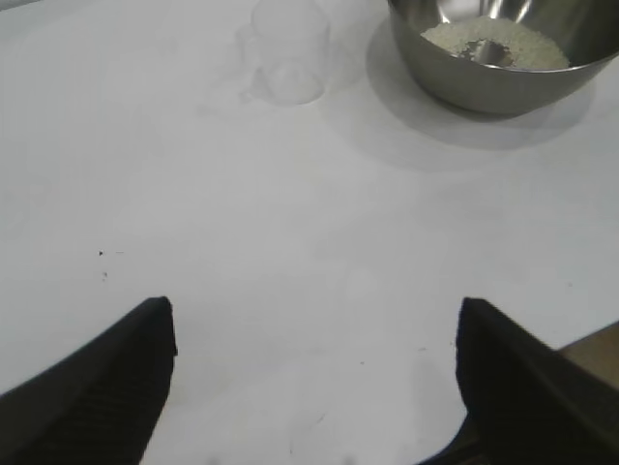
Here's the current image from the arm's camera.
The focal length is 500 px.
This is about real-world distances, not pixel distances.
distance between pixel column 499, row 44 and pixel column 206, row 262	35.7 cm
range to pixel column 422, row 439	30.7 cm
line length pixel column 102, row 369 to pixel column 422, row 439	26.7 cm
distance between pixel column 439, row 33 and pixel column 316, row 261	28.4 cm
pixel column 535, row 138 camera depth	43.7 cm
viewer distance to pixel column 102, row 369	8.6 cm
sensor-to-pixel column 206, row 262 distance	37.9 cm
